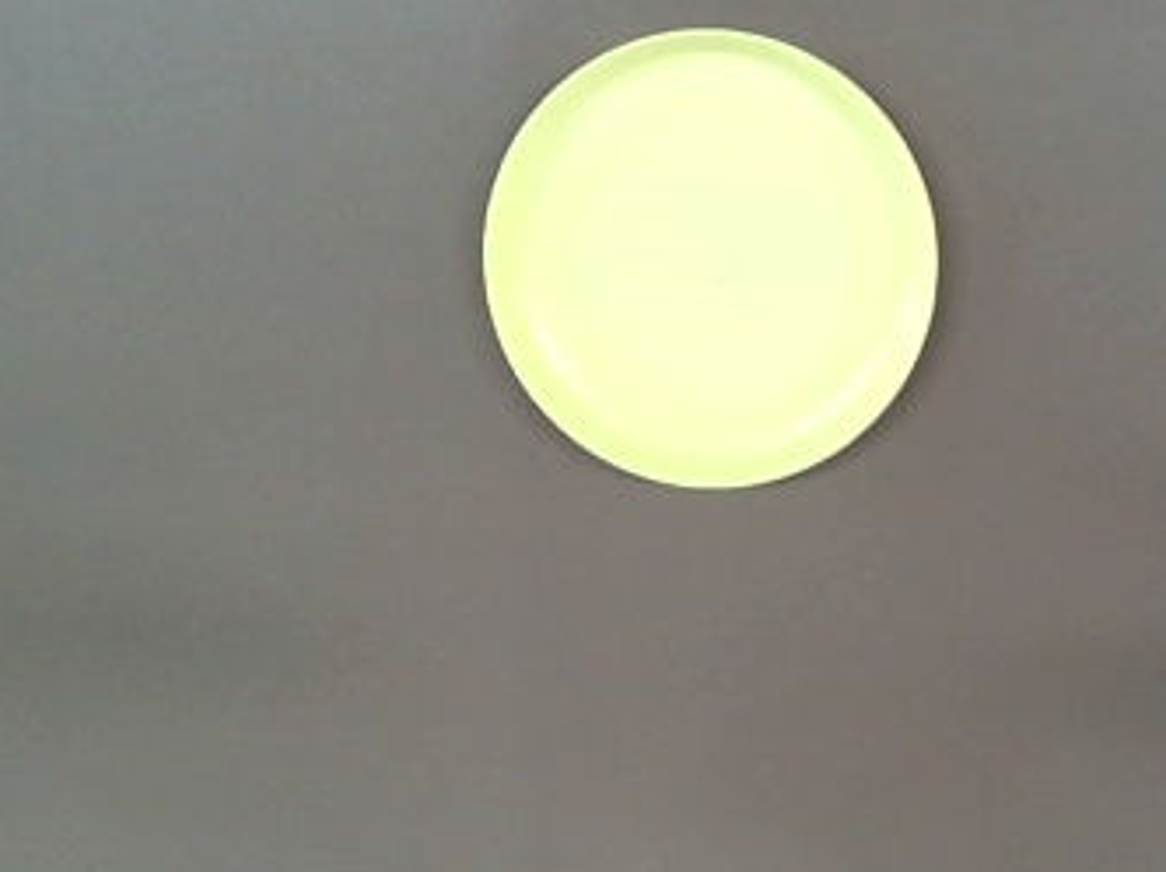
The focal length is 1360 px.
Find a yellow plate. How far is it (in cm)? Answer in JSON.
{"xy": [705, 215], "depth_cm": 56.1}
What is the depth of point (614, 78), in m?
0.543
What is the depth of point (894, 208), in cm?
55.5
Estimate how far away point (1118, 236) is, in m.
0.562
